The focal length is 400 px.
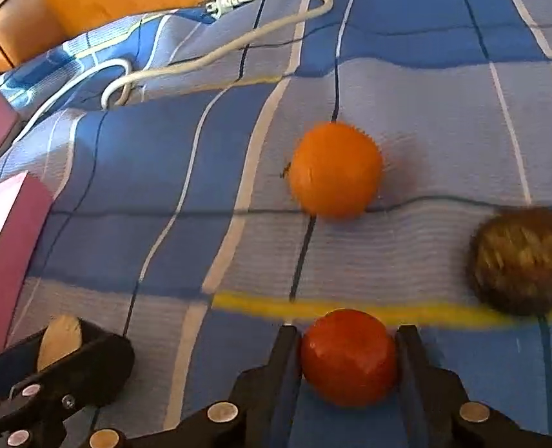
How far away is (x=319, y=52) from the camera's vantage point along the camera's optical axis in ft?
0.802

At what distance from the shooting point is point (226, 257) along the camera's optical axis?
0.573ft

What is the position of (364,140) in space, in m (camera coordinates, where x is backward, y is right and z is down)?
(-0.148, 0.033, -0.032)

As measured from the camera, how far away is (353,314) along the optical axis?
0.361ft

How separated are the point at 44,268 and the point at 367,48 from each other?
247 mm

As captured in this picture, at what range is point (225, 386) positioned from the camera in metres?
0.136

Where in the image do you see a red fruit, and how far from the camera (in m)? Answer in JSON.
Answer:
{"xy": [349, 358], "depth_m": 0.100}

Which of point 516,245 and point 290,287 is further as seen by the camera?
point 290,287

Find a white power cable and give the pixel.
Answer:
(227, 48)

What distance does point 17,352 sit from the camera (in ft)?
0.452

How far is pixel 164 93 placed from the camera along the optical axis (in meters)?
0.279

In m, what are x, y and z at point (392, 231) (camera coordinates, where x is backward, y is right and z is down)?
(-0.150, 0.045, 0.003)

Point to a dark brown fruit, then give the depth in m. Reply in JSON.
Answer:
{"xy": [530, 262], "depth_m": 0.102}

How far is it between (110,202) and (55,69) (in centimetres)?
36.9

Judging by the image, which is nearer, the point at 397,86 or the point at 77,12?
the point at 397,86

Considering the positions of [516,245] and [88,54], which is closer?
[516,245]

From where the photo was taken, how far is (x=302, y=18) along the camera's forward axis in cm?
24.0

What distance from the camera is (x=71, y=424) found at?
5.80 inches

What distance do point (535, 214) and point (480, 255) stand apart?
0.024 meters

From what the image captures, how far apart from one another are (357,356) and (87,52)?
49.5cm
